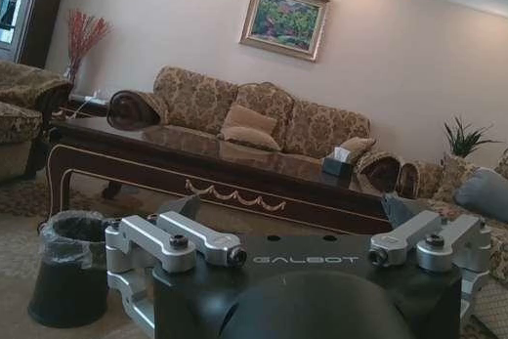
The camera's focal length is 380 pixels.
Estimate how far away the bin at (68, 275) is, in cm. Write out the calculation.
Real span ~ 35.6 cm
Endpoints: (68, 210), (68, 327)
Span in pixels = 327 - 210 = 117 px
Distance from the camera = focal length * real span / span in pixels = 380 * 35.6 / 117 = 115.6 cm
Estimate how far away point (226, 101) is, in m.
3.572
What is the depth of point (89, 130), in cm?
166.0
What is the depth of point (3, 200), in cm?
195.3
